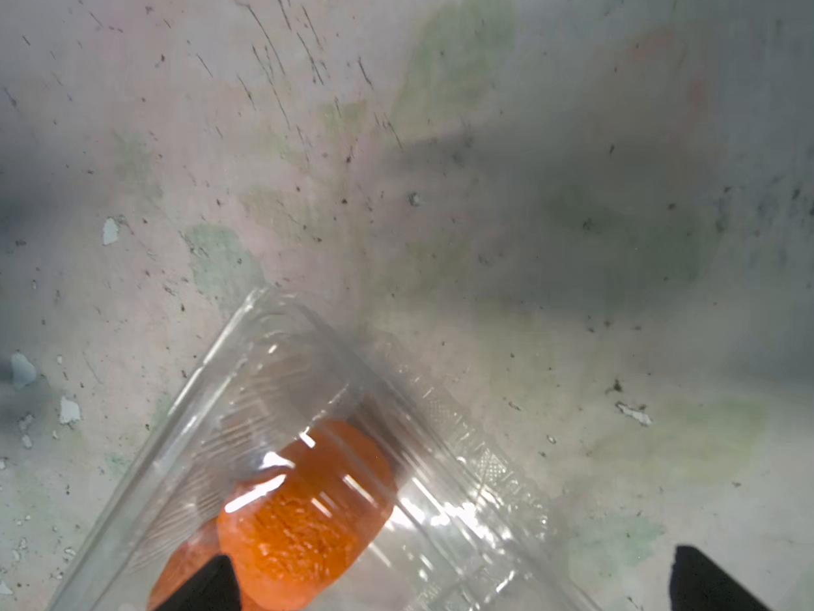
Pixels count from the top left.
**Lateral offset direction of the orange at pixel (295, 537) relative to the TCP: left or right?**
Left

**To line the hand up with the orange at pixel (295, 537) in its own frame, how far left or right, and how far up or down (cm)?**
Left 4.8 cm, then down 3.6 cm

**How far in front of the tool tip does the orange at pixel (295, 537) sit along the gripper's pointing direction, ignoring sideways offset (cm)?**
Approximately 3.5 cm

